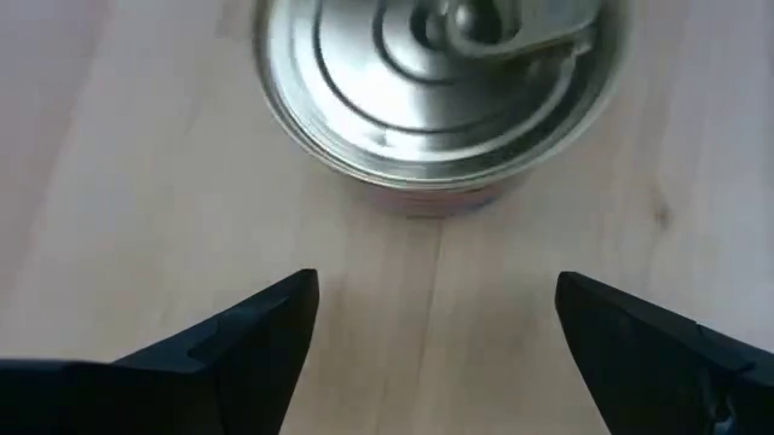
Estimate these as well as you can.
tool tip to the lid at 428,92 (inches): 2
